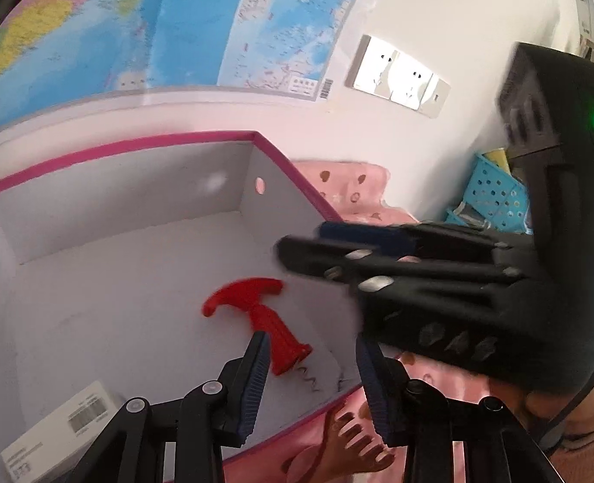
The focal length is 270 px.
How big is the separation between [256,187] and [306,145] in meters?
0.127

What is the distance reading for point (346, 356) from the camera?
0.663ft

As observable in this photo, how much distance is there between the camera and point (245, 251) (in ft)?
0.905

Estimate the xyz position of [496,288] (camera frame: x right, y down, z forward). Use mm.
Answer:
(63, 13, 65)

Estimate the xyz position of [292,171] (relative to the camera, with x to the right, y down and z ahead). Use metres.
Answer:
(-0.004, -0.059, 0.219)

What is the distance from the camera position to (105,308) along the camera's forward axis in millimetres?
183

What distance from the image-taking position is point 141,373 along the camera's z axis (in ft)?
0.516

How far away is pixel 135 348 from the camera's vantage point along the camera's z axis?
169 mm

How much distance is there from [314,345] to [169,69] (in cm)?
29.4

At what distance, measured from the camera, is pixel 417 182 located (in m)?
0.580

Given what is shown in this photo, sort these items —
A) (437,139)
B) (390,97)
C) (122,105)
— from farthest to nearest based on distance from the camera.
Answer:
(437,139)
(390,97)
(122,105)

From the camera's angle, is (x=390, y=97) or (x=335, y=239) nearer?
(x=335, y=239)

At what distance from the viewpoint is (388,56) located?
11.77 inches

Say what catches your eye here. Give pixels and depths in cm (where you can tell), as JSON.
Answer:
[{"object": "barcode", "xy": [88, 415]}, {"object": "brown wooden comb-like scratcher", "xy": [347, 445], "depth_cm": 14.1}, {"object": "turquoise basket", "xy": [491, 199], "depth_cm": 64.1}]

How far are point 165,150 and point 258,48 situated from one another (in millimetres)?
143

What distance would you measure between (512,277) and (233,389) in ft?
0.339

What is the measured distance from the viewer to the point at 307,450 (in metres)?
0.148

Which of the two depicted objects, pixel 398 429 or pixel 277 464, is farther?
pixel 277 464
